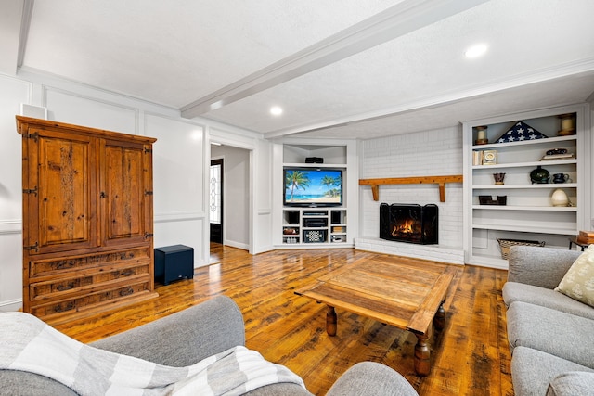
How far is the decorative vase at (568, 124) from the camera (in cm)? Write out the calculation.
Edges: (567, 113), (567, 135)
True size ≈ 29.8 cm
Apparent size = 135 − 113 = 22 px
Focal length ≈ 260 px
Distance = focal length × true size ÷ apparent size = 260 × 29.8 ÷ 22 = 352.2 cm
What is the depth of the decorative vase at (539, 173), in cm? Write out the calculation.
Edges: (529, 174), (550, 174)
True size ≈ 29.6 cm
Apparent size = 550 − 529 = 21 px
Distance = focal length × true size ÷ apparent size = 260 × 29.6 ÷ 21 = 366.5 cm
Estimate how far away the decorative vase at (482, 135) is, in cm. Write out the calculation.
Edges: (481, 125), (481, 144)
True size ≈ 30.7 cm
Apparent size = 144 − 125 = 19 px
Distance = focal length × true size ÷ apparent size = 260 × 30.7 ÷ 19 = 420.1 cm
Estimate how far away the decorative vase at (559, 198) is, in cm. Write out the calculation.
Edges: (550, 198), (568, 198)
True size ≈ 24.5 cm
Apparent size = 568 − 550 = 18 px
Distance = focal length × true size ÷ apparent size = 260 × 24.5 ÷ 18 = 353.9 cm
